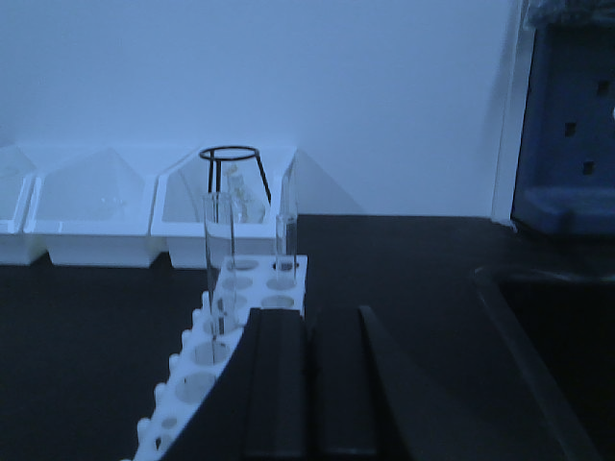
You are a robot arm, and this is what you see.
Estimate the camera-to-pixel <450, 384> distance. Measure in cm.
39.7
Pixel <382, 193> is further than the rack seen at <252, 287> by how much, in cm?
41.5
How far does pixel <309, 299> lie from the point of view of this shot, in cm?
52.9
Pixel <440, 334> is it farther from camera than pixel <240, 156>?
No
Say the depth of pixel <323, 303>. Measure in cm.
52.1
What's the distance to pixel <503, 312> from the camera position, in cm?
49.9
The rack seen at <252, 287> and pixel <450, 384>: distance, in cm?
18.6
